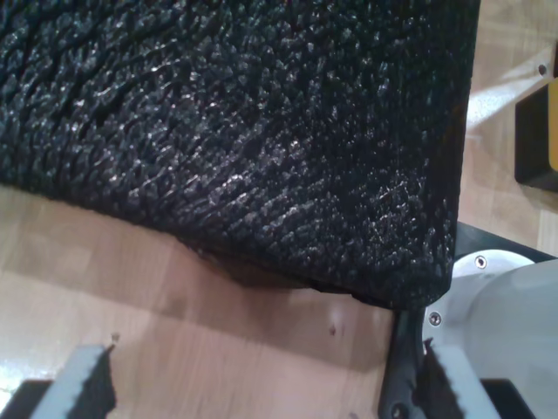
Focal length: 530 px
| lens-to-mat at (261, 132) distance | 24.8 centimetres. |
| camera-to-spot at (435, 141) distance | 28.2 centimetres. |
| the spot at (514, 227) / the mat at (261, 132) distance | 23.6 centimetres. |
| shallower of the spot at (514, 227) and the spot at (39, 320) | The spot at (39, 320). |
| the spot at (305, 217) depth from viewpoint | 24.6 centimetres. |
